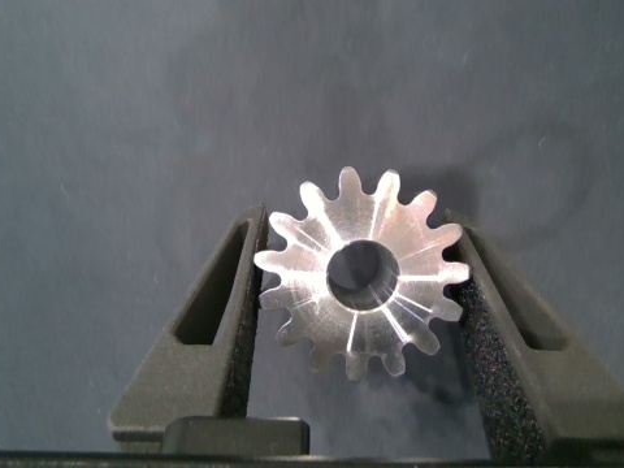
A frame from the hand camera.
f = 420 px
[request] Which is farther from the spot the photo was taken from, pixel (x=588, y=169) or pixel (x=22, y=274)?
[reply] That's pixel (x=22, y=274).
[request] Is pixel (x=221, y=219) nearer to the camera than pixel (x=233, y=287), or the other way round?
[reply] Should be pixel (x=233, y=287).
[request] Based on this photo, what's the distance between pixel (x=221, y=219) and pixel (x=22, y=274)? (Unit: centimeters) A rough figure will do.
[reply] That's roughly 9 cm.
